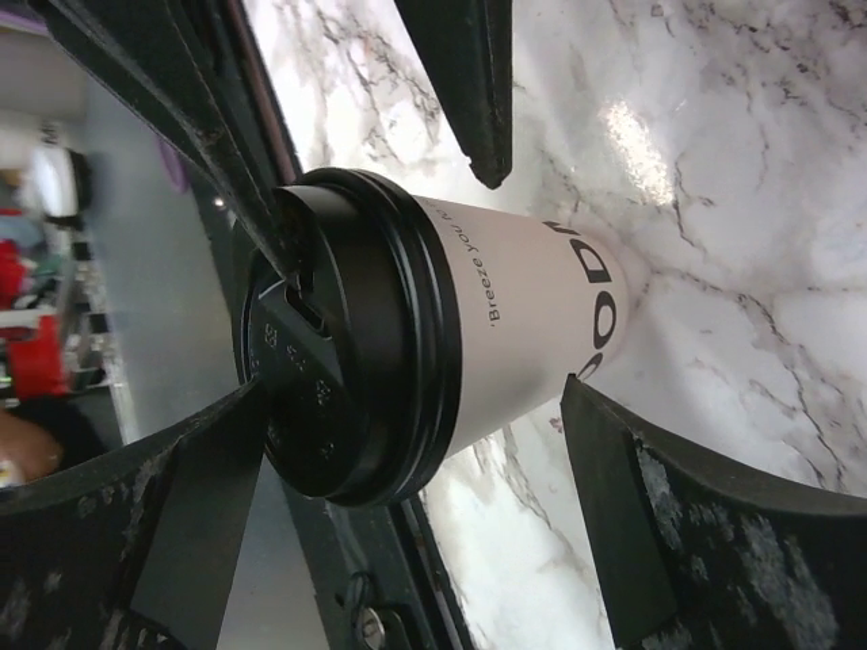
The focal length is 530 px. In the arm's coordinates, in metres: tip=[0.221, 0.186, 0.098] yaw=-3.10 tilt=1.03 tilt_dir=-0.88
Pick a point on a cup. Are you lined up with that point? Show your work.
Cup: at (431, 318)
Where the gripper would land if it went straight down: (415, 398)
Gap right in the picture ~ 0.027 m
Gap up in the picture ~ 0.026 m
Picture right, in the arm's axes = (cos(yaw), sin(yaw)) = (cos(-3.10), sin(-3.10)) = (-0.999, -0.042)
Picture up, in the arm's axes = (-sin(yaw), cos(yaw)) = (0.042, -0.999)
Move = gap right * picture right + gap up * picture up = 0.027 * (-0.999, -0.042) + 0.026 * (0.042, -0.999) = (-0.026, -0.027) m
New position = tip + move = (0.221, 0.186) + (-0.026, -0.027) = (0.195, 0.159) m
Distance to move = sqrt((-0.026)**2 + (-0.027)**2) = 0.037 m
Lined up (within 0.02 m)? 0.037 >= 0.02, so no
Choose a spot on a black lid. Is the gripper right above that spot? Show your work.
Black lid: at (354, 345)
Where the gripper would land if it went straight down: (415, 398)
Gap right in the picture ~ 0.020 m (measured in the arm's xy plane; from this camera angle, the point appears left of the landing spot)
Gap up in the picture ~ 0.020 m
Picture right, in the arm's axes = (cos(yaw), sin(yaw)) = (cos(-3.10), sin(-3.10)) = (-0.999, -0.042)
Picture up, in the arm's axes = (-sin(yaw), cos(yaw)) = (0.042, -0.999)
Move = gap right * picture right + gap up * picture up = 0.020 * (-0.999, -0.042) + 0.020 * (0.042, -0.999) = (-0.019, -0.021) m
New position = tip + move = (0.221, 0.186) + (-0.019, -0.021) = (0.202, 0.165) m
Distance to move = sqrt((-0.019)**2 + (-0.021)**2) = 0.028 m
Lined up (within 0.02 m)? 0.028 >= 0.02, so no
